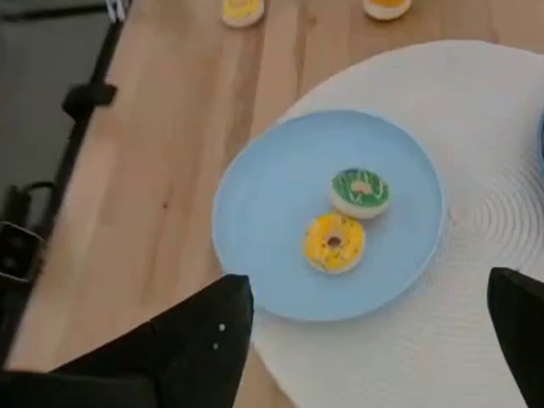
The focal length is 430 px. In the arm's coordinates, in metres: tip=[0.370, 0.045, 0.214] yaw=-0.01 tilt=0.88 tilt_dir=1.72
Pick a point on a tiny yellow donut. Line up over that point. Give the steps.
Tiny yellow donut: pixel (335, 241)
Spot straight below the gripper: (404, 387)
Gap right in the image ≈ -0.043 m
Gap up in the image ≈ 0.102 m
Image right, in the arm's axes = (cos(yaw), sin(yaw)) = (cos(-0.01), sin(-0.01)) = (1.000, -0.010)
Image up, in the arm's axes = (-sin(yaw), cos(yaw)) = (0.010, 1.000)
Move = gap right · image right + gap up · image up = -0.043 · (1.000, -0.010) + 0.102 · (0.010, 1.000) = (-0.042, 0.102) m
Target = tip + move = (0.370, 0.045) + (-0.042, 0.102) = (0.328, 0.147) m
Length of the move = √((-0.042)² + 0.102²) = 0.110 m
Lined up before moving (within 0.02 m)? 0.110 ≥ 0.02, so no
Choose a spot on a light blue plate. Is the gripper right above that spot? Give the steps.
Light blue plate: pixel (263, 247)
Spot straight below the gripper: (404, 387)
Gap right in the image ≈ -0.105 m
Gap up in the image ≈ 0.106 m
Image right, in the arm's axes = (cos(yaw), sin(yaw)) = (cos(-0.01), sin(-0.01)) = (1.000, -0.010)
Image up, in the arm's axes = (-sin(yaw), cos(yaw)) = (0.010, 1.000)
Move = gap right · image right + gap up · image up = -0.105 · (1.000, -0.010) + 0.106 · (0.010, 1.000) = (-0.104, 0.107) m
Target = tip + move = (0.370, 0.045) + (-0.104, 0.107) = (0.266, 0.152) m
Length of the move = √((-0.104)² + 0.107²) = 0.149 m
Lined up (within 0.02 m)? 0.149 ≥ 0.02, so no
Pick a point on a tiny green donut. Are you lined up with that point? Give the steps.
Tiny green donut: pixel (360, 192)
Spot straight below the gripper: (404, 387)
Gap right in the image ≈ -0.021 m
Gap up in the image ≈ 0.135 m
Image right, in the arm's axes = (cos(yaw), sin(yaw)) = (cos(-0.01), sin(-0.01)) = (1.000, -0.010)
Image up, in the arm's axes = (-sin(yaw), cos(yaw)) = (0.010, 1.000)
Move = gap right · image right + gap up · image up = -0.021 · (1.000, -0.010) + 0.135 · (0.010, 1.000) = (-0.020, 0.135) m
Target = tip + move = (0.370, 0.045) + (-0.020, 0.135) = (0.350, 0.180) m
Length of the move = √((-0.020)² + 0.135²) = 0.136 m
Lined up (within 0.02 m)? 0.136 ≥ 0.02, so no
